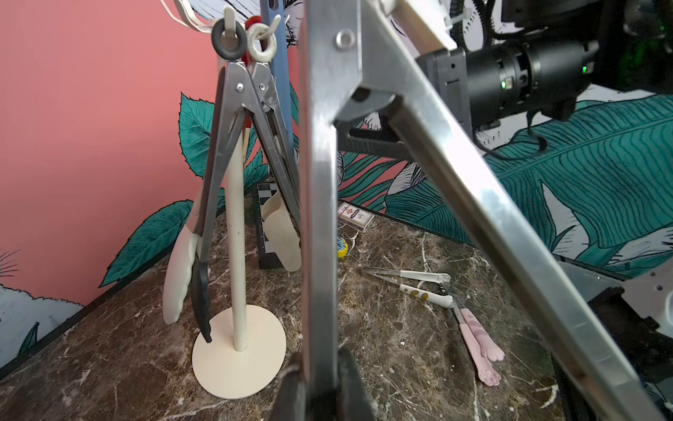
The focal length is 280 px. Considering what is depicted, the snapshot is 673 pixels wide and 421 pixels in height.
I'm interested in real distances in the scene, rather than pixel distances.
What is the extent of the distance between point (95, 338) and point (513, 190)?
86.3 cm

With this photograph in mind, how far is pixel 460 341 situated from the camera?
1.616 feet

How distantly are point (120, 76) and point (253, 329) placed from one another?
1.436 ft

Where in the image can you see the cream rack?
(235, 245)

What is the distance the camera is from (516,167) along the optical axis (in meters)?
0.66

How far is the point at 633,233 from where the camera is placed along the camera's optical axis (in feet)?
2.11

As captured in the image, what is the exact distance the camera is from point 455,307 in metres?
0.54

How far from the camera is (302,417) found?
6.7cm

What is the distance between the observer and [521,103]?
228 millimetres

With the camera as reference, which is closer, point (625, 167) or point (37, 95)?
point (37, 95)

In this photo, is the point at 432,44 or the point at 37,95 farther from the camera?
the point at 37,95

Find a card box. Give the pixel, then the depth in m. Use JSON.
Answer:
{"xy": [356, 217], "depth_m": 0.708}

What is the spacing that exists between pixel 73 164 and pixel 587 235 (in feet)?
3.34

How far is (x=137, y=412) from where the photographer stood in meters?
0.34

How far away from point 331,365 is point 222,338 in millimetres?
422

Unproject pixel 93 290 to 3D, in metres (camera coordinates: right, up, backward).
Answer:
(-0.437, -0.134, -0.464)

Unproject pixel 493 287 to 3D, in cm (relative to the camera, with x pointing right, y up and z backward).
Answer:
(32.2, -14.9, -60.1)

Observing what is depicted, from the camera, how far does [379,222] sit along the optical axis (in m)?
0.73

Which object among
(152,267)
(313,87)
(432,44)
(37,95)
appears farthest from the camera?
(152,267)
